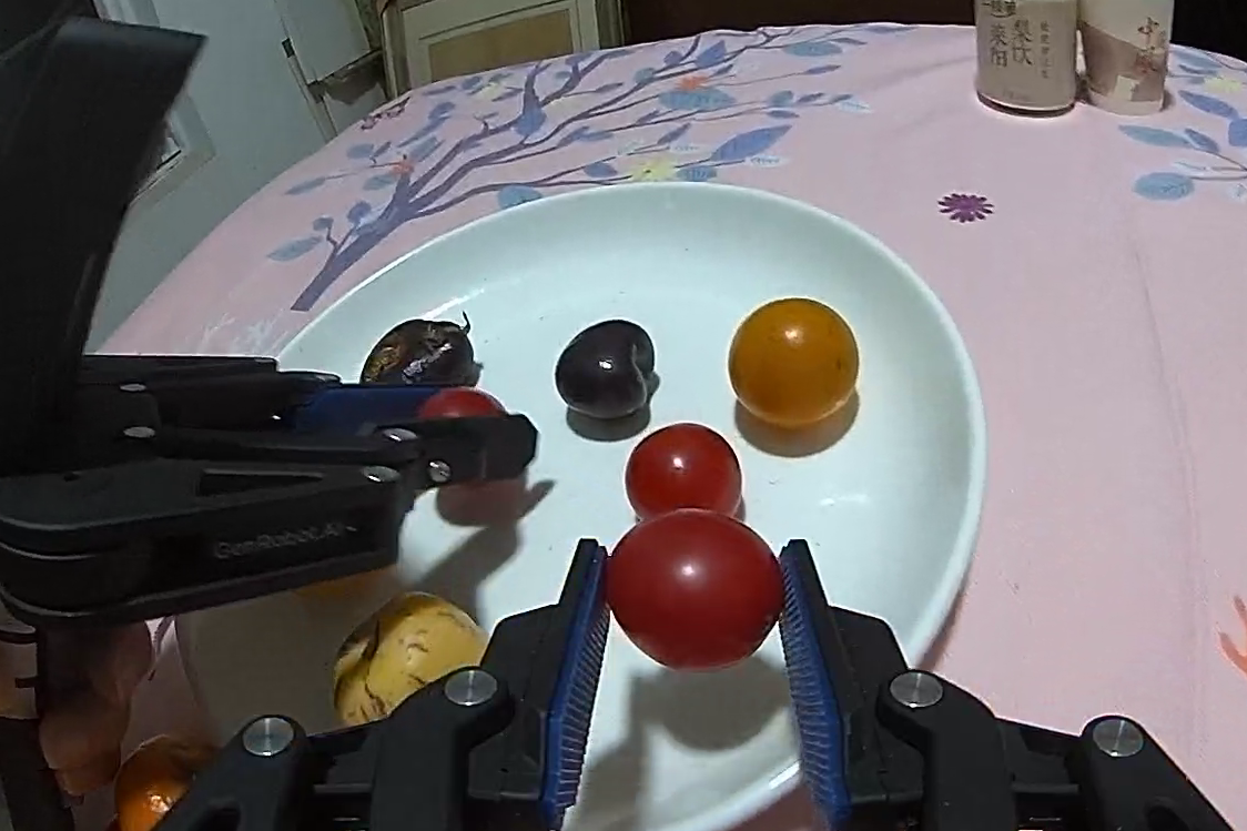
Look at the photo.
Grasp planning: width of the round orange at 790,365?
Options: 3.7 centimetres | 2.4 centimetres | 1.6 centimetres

3.7 centimetres

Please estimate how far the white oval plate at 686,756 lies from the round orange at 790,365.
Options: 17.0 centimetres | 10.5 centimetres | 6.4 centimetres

10.5 centimetres

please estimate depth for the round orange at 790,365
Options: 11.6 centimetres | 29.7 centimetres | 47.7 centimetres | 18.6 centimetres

18.6 centimetres

